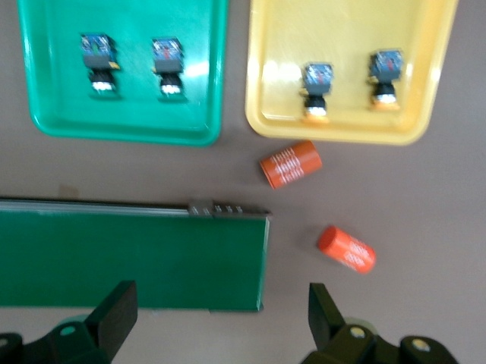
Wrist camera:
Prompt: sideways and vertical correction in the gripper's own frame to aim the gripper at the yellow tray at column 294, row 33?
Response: Go 8cm to the right and 24cm up.

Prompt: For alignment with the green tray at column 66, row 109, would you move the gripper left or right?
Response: Should be left.

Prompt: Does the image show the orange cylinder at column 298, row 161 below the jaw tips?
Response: No.

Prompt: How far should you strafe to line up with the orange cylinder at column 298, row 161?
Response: Roughly 9cm to the right.

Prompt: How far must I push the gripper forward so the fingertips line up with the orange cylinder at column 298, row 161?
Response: Around 27cm to go.

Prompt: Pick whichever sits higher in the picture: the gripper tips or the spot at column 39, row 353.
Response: In the picture, the gripper tips appear higher than the spot at column 39, row 353.

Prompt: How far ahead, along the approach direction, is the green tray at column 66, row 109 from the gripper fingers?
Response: The green tray at column 66, row 109: 27cm.

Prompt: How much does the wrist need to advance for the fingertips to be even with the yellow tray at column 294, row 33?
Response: 27cm from the fingertips.

